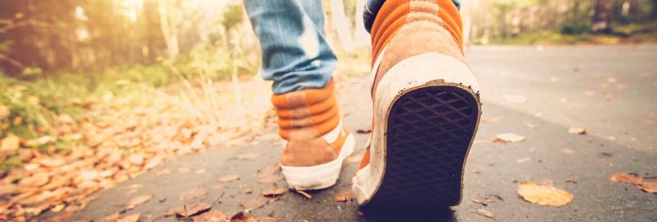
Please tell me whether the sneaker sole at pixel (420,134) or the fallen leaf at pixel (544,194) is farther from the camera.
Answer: The fallen leaf is further away.
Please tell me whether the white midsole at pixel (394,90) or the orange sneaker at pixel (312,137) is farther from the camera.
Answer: The orange sneaker is further away.
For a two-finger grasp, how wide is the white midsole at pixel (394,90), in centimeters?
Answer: I'd estimate 9.9 cm.
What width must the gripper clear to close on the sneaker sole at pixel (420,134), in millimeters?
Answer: roughly 101 mm
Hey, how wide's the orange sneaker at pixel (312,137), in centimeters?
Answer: I'd estimate 9.5 cm.
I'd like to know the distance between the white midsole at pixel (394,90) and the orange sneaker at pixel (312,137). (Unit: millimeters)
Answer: Just about 213 mm.
